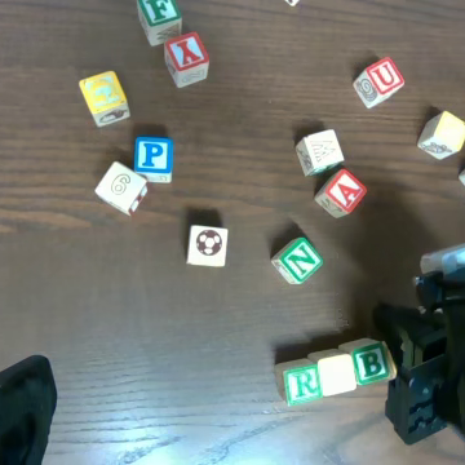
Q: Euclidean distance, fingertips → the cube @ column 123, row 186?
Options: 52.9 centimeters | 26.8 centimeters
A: 26.8 centimeters
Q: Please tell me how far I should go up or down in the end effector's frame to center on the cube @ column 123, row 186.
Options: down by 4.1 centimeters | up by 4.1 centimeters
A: down by 4.1 centimeters
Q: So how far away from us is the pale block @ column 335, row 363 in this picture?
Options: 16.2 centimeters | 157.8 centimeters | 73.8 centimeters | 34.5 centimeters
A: 34.5 centimeters
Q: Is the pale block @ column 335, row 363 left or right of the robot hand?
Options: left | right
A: right
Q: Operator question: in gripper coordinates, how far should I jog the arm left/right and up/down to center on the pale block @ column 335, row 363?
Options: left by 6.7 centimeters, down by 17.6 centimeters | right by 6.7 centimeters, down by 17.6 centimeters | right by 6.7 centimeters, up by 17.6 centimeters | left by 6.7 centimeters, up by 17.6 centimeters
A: right by 6.7 centimeters, down by 17.6 centimeters
